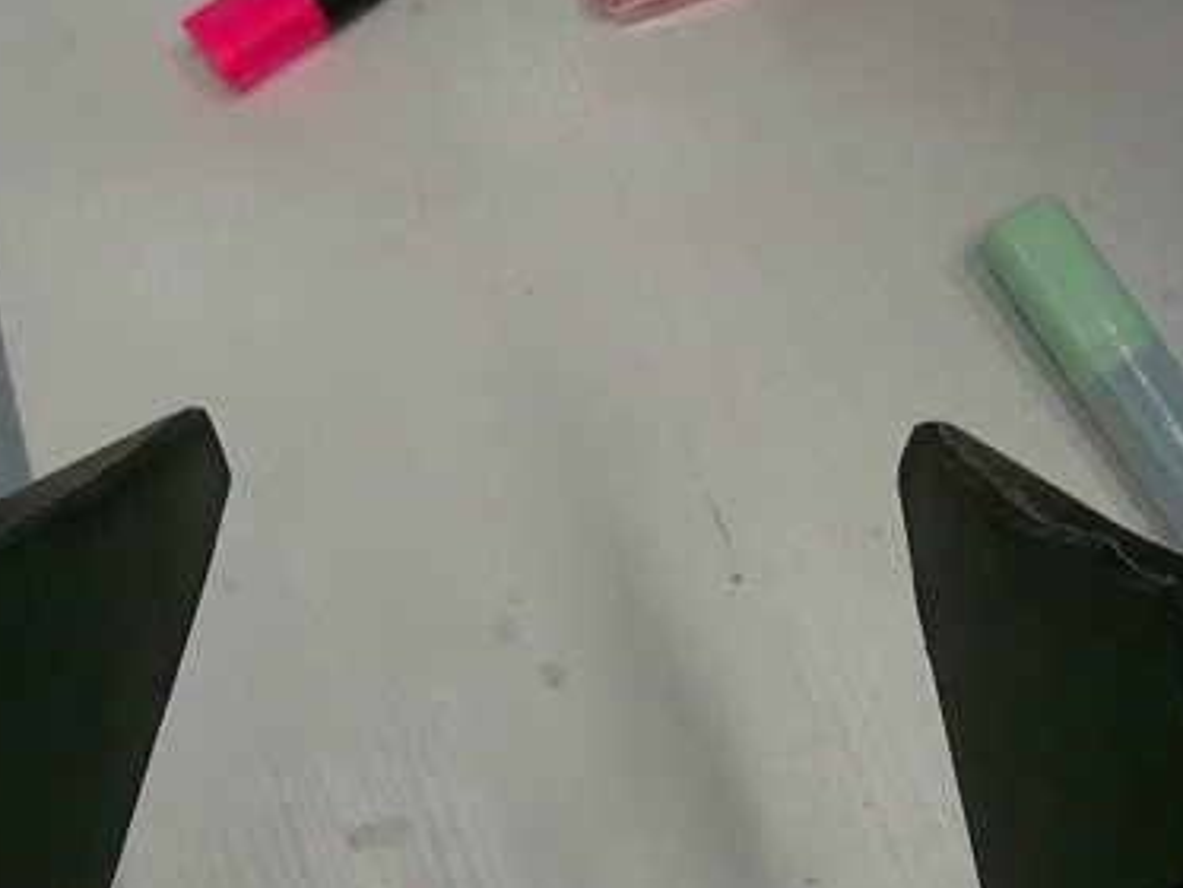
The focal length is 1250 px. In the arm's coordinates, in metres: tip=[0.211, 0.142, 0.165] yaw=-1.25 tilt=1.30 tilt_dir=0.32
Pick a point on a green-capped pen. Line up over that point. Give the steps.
Green-capped pen: pixel (1146, 404)
Where the gripper would land: (595, 644)
Offset right in the picture ≈ 0.129 m
Offset up in the picture ≈ 0.051 m
Picture right, in the arm's axes = (cos(yaw), sin(yaw)) = (cos(-1.25), sin(-1.25)) = (0.315, -0.949)
Picture up, in the arm's axes = (-sin(yaw), cos(yaw)) = (0.949, 0.315)
Move = offset right * picture right + offset up * picture up = 0.129 * (0.315, -0.949) + 0.051 * (0.949, 0.315) = (0.089, -0.106) m
Goal = tip + move = (0.211, 0.142) + (0.089, -0.106) = (0.300, 0.036) m
Distance to move = sqrt(0.089^2 + (-0.106)^2) = 0.138 m
Already lined up (within 0.02 m)? 0.138 >= 0.02, so no
